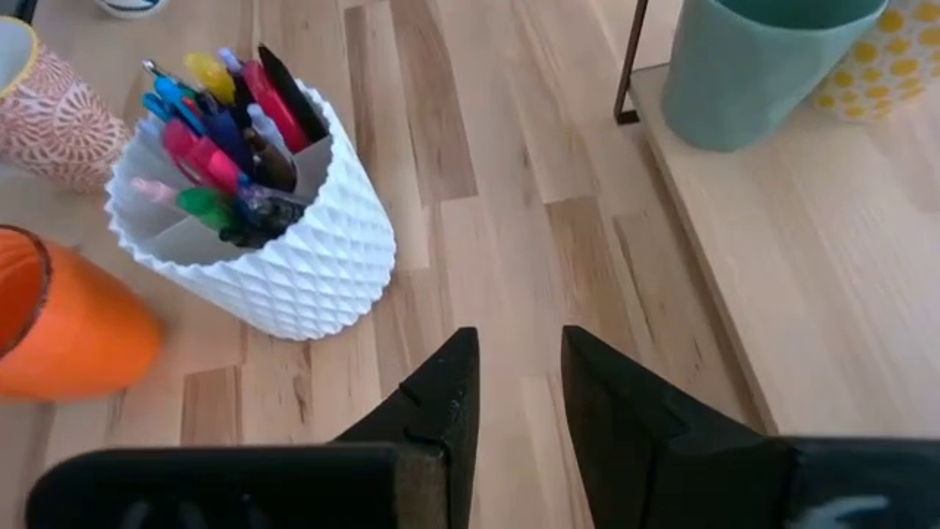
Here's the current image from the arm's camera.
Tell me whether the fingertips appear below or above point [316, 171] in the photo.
below

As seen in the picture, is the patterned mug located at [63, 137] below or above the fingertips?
above

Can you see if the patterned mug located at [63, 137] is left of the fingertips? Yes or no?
yes

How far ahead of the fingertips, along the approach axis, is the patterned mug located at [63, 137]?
about 0.247 m

